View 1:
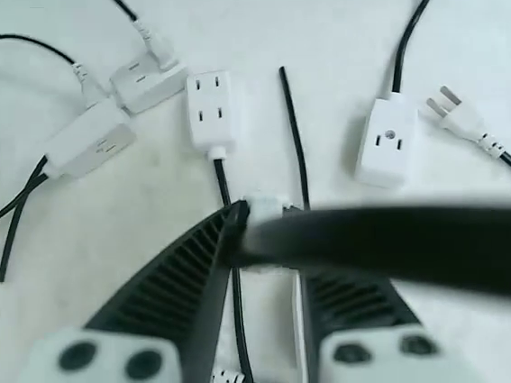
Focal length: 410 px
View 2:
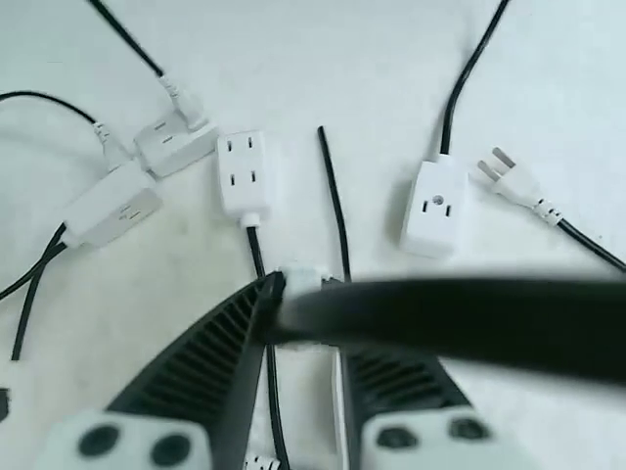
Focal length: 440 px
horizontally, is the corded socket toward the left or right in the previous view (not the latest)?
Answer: left
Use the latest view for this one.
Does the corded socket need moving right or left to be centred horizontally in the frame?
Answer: right
